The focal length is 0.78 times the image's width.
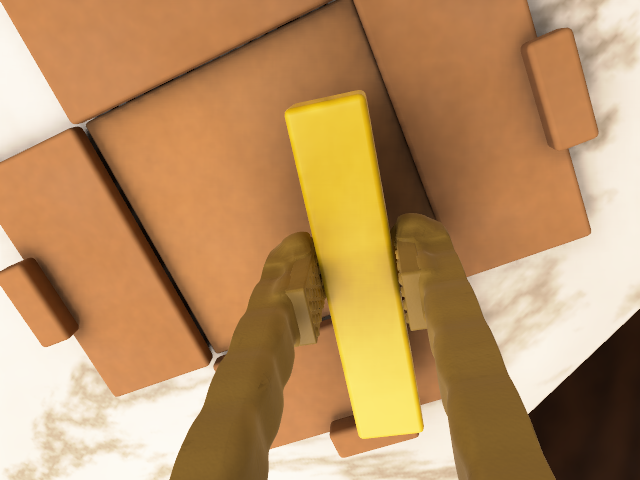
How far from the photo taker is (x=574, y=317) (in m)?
0.206

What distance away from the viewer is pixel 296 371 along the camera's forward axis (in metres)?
0.213

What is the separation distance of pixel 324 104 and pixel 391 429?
115 millimetres

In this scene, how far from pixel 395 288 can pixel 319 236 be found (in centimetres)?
3.0

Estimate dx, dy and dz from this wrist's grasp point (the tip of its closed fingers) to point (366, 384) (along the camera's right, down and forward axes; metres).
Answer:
(0.003, 0.043, 0.002)

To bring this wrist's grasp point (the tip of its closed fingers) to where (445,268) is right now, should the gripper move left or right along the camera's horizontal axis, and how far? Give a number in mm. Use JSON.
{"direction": "right", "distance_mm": 20}

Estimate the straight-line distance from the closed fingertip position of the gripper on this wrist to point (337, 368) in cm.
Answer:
6.1

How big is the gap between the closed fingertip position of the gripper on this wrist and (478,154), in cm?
5.6

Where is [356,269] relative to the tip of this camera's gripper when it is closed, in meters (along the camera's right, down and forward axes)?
(-0.002, 0.002, -0.013)

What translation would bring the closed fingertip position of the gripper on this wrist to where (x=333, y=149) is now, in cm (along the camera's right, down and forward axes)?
(-0.9, -3.3, -2.6)

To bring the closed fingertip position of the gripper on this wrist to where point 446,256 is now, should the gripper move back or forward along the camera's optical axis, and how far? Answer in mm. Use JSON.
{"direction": "back", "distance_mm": 31}

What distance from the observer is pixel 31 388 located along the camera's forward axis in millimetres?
243

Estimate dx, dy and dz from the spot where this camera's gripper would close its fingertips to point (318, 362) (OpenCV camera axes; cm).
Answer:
(-1.4, 4.4, 3.8)

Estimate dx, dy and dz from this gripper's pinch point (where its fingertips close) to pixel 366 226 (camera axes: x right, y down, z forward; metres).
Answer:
(0.001, -0.011, -0.018)

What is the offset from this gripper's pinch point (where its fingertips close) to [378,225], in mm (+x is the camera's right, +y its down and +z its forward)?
(4, -11, -19)

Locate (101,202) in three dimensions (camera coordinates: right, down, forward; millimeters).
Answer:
(-84, -14, 194)

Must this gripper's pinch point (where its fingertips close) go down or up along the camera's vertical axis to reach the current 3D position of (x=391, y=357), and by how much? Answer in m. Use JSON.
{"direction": "down", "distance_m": 0.033}

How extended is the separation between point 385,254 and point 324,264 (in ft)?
0.064

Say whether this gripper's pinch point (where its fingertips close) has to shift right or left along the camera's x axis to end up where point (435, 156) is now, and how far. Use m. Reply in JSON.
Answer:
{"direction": "right", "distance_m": 0.027}

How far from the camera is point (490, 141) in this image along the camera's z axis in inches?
6.83
